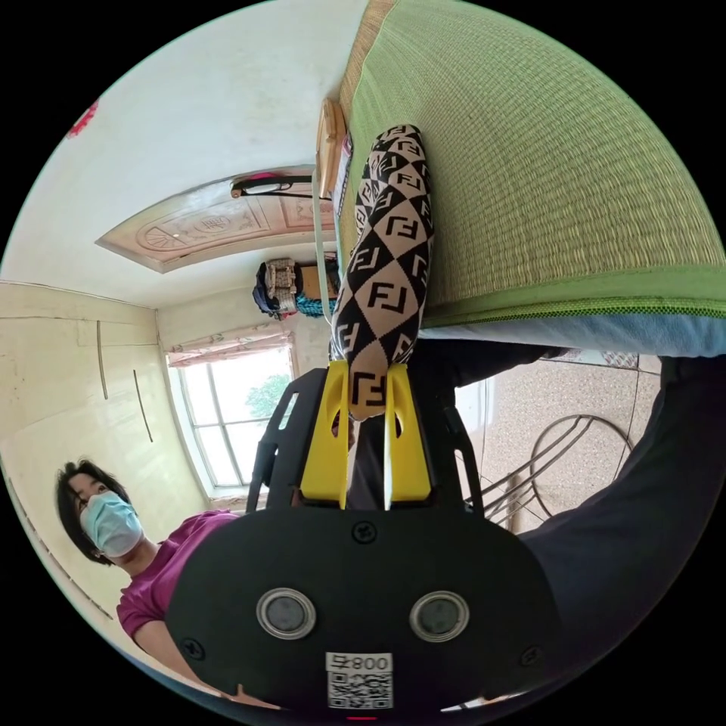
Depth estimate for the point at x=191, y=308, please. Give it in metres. 2.623 m.
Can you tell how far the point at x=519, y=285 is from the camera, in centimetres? 14.4 cm.
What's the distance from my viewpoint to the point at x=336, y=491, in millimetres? 61 mm.
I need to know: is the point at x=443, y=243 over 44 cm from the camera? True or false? False.
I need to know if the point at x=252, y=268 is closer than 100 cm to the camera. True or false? False.
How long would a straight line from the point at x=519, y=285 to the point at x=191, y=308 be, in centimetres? 393.1 cm.
